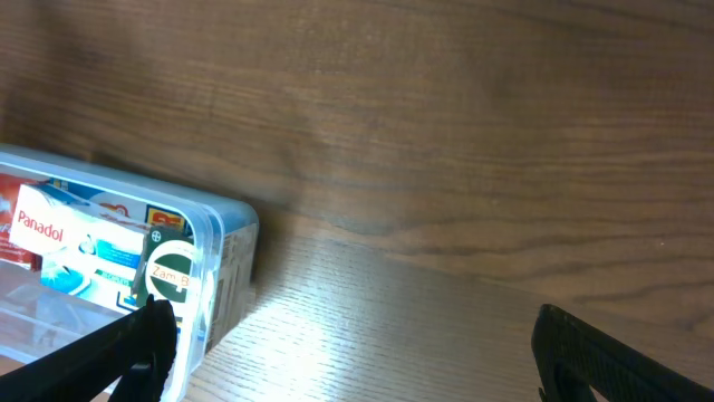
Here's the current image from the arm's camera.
the container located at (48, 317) side relative to gripper (left/right) = Left
camera-to-container distance = 32.1 cm
